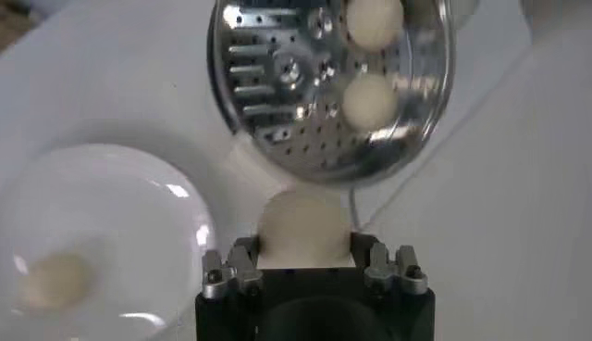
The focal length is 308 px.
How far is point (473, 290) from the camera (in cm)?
66.3
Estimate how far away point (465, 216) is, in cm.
66.6
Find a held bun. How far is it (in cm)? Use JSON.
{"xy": [307, 225], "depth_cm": 22.9}
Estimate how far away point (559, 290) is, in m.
0.767
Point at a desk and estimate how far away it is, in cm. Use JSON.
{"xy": [110, 85], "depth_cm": 44.9}
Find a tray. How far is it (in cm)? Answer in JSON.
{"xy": [277, 88], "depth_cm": 38.0}
